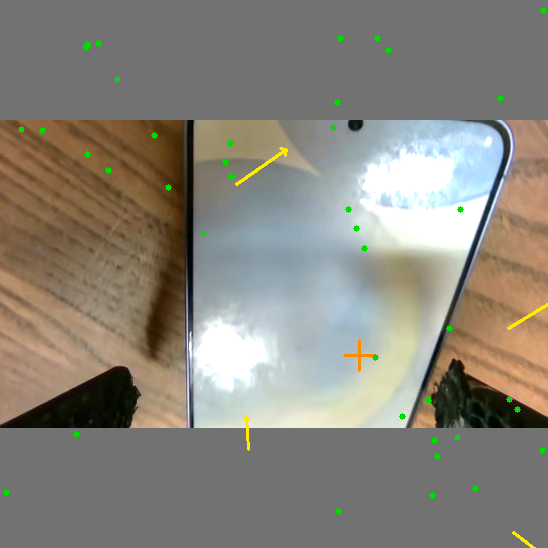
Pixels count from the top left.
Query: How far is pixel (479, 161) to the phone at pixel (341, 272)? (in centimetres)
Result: 4.5
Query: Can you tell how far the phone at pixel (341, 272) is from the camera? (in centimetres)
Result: 8.9
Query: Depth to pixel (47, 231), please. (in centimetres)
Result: 9.2
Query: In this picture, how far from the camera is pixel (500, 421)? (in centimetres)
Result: 7.0
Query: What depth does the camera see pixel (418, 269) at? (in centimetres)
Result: 8.9
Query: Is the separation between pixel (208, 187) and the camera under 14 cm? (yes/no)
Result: yes
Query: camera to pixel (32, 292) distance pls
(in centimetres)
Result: 10.0
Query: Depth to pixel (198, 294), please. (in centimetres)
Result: 9.5
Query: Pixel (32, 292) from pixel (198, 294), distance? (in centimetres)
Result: 5.1
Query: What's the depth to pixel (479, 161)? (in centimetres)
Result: 7.8
